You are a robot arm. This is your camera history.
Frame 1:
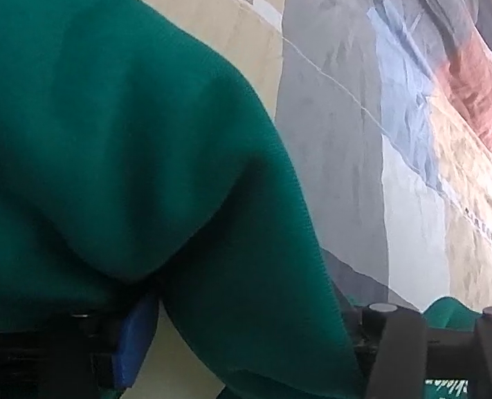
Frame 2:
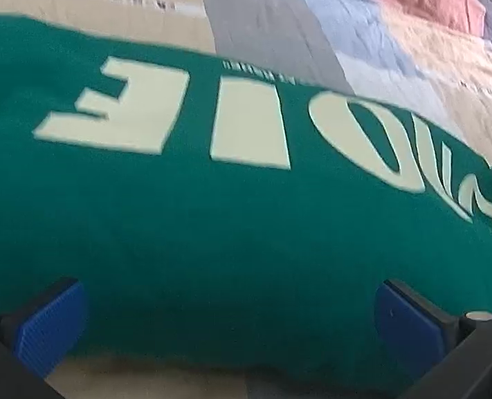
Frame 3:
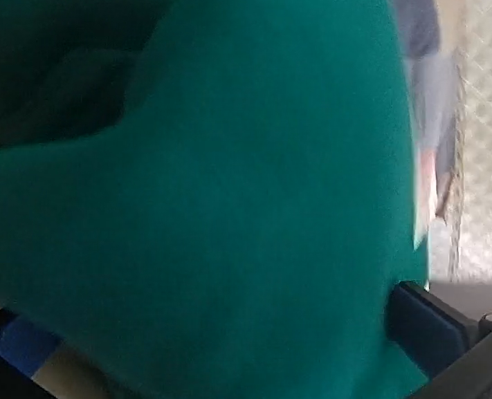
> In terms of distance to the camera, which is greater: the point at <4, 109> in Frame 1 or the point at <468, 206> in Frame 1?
the point at <468, 206> in Frame 1
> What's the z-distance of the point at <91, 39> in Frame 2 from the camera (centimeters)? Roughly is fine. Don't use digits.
thirty centimetres
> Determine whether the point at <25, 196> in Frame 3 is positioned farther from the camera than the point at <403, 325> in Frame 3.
nope
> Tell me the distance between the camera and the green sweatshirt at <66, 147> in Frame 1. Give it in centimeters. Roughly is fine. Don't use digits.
nine centimetres
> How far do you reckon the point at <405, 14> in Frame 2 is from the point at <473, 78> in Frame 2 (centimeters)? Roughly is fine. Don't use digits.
seventeen centimetres
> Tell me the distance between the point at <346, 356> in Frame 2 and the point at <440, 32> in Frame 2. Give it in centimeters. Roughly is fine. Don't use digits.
seventy-nine centimetres
